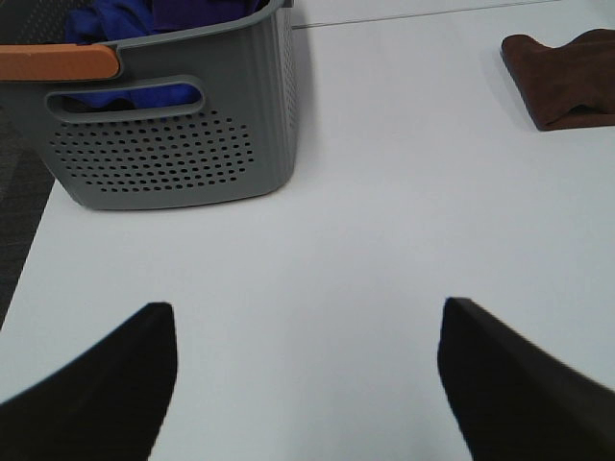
Q: How far does the hand have to reach forward to get level with the orange handle at (x=69, y=61) (centimeters)? Number only.
A: 24.7
Q: So is the orange handle at (x=69, y=61) left of the fingers, or right of them?
A: left
Q: Using the camera on the wrist, should the hand be nudged up or down to point right at the orange handle at (x=69, y=61)?
A: up
